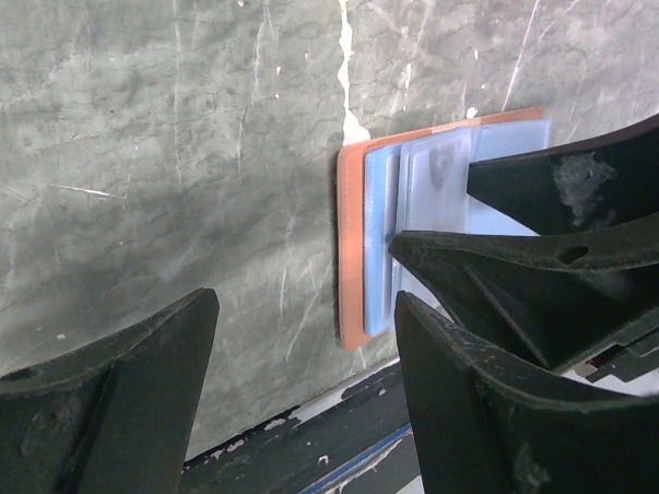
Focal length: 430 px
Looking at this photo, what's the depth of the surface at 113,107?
13.1 centimeters.

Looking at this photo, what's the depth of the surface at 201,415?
18.8 centimeters.

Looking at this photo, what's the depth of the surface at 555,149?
19.8 centimeters.

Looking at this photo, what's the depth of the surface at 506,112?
24.5 centimeters.

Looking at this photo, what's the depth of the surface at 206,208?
15.9 centimeters.

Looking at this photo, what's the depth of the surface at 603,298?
13.2 centimeters.

